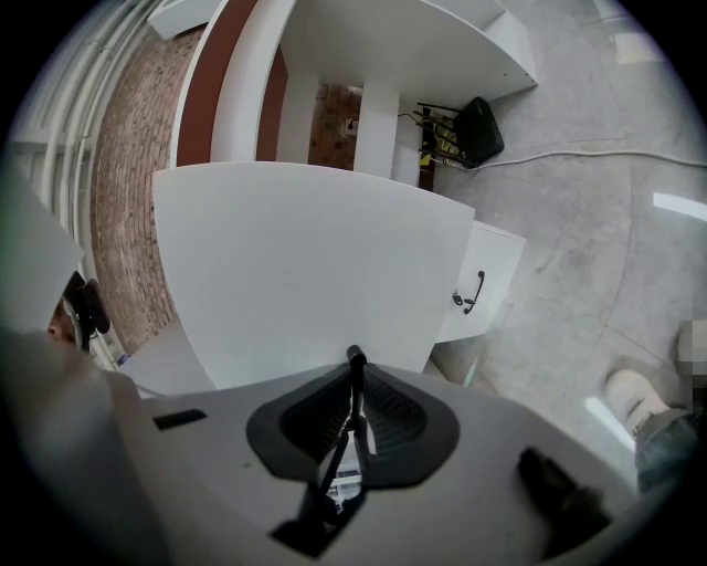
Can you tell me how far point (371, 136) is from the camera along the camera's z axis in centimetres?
52.0

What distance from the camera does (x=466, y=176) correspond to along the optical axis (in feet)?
1.723

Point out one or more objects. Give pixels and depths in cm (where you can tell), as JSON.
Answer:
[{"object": "thin dark drawer handle", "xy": [476, 296], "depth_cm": 34.1}, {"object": "black bag", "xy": [482, 129]}]

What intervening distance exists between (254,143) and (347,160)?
655mm

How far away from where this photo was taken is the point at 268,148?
1.392ft

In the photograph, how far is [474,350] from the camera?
49.8cm

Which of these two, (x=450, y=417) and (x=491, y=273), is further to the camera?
(x=491, y=273)

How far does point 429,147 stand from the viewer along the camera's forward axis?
2.202ft

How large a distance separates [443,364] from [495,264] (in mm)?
513

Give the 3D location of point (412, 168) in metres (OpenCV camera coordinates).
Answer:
(0.271, -0.556, 0.703)

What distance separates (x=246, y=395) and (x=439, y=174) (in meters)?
0.968

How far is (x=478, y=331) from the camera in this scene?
0.441m

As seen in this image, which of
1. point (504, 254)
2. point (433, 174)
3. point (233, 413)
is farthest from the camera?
point (433, 174)

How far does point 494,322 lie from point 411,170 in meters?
0.744

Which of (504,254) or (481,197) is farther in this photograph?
(481,197)

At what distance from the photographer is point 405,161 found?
0.687 meters

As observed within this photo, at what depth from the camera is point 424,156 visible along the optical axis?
2.239ft

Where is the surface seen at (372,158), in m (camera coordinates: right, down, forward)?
(0.061, -0.476, 0.557)
